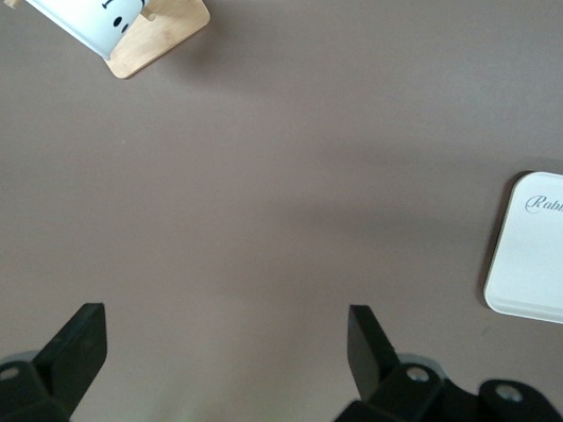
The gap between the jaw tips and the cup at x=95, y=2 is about 25.0 centimetres.
